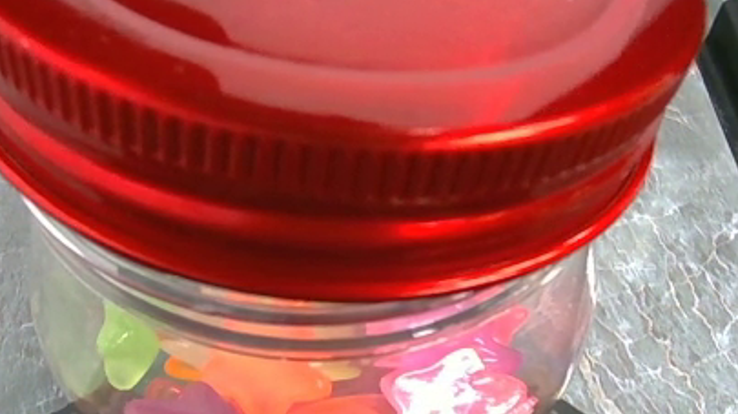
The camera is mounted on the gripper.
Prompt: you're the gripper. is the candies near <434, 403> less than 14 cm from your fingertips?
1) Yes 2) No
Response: 1) Yes

